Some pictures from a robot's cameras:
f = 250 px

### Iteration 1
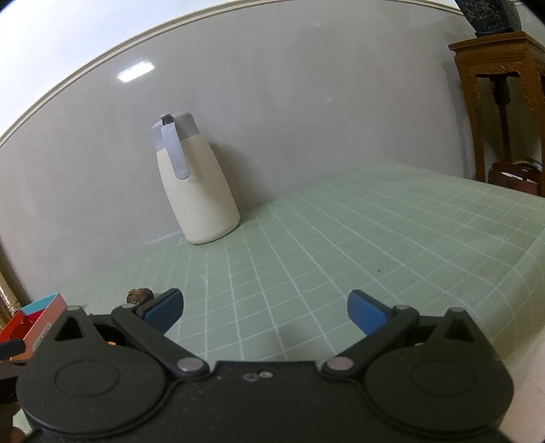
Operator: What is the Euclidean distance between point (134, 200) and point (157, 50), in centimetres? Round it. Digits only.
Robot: 40
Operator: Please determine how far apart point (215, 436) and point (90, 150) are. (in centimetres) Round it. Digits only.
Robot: 72
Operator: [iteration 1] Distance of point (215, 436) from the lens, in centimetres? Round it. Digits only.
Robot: 3

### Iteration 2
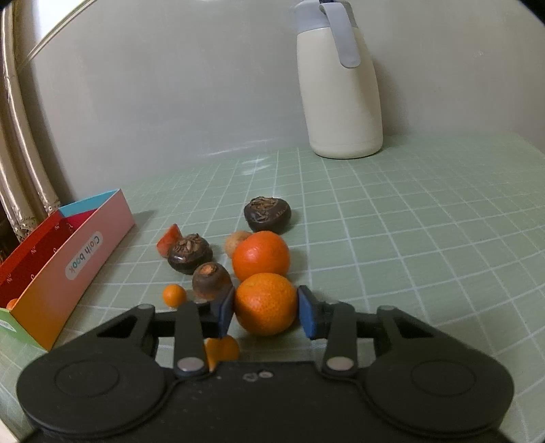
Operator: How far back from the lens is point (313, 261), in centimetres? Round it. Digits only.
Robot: 20

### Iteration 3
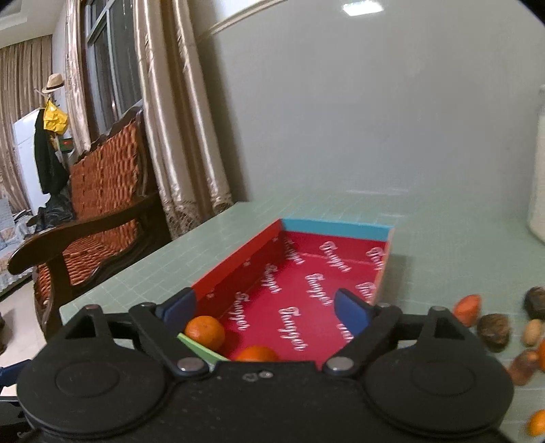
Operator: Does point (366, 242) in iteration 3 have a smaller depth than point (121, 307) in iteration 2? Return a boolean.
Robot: false

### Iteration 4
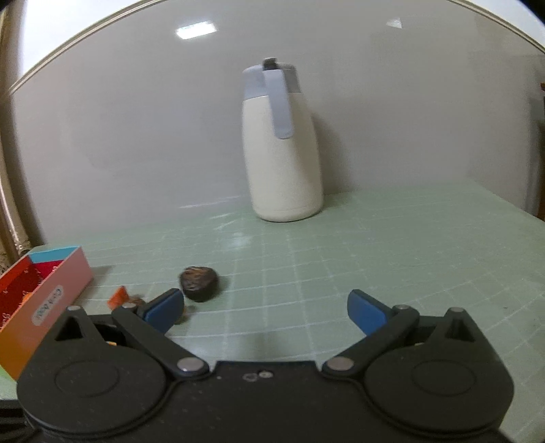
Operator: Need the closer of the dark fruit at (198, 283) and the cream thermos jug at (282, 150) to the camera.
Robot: dark fruit

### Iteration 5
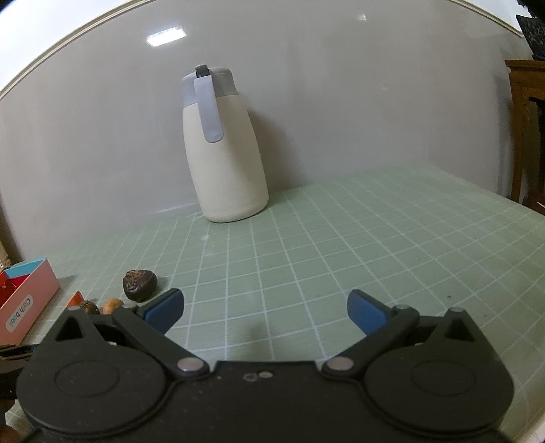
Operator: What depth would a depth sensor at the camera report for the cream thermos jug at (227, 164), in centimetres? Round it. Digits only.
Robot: 40
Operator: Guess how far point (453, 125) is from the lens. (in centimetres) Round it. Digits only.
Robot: 52
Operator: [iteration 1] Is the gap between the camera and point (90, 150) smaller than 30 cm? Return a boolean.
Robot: false
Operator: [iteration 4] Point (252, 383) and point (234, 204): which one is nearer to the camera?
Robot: point (252, 383)
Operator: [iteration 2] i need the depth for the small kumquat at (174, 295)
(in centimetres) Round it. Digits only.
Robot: 18
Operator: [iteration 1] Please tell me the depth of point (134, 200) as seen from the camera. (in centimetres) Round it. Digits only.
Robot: 59
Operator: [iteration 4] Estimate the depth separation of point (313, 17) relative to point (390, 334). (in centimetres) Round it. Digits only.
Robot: 32
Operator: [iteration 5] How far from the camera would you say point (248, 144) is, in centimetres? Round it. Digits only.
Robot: 41
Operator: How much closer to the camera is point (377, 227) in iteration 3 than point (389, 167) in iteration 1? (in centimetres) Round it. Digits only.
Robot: 26
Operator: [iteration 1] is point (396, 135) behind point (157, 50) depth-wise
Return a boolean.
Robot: true
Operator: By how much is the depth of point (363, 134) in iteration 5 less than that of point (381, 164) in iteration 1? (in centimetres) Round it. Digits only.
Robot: 9
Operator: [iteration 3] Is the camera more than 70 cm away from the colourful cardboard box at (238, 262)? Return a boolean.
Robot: false
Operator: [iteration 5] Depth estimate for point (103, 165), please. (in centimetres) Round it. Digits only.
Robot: 50
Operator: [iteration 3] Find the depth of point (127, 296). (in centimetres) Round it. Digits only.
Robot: 36
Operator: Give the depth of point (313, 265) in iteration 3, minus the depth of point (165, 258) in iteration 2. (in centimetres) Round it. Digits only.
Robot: 10
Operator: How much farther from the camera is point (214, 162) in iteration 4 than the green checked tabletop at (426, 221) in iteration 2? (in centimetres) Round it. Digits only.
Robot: 31
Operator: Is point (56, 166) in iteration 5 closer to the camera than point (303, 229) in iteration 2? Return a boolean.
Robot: false
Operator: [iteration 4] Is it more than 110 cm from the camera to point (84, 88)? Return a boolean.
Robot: false
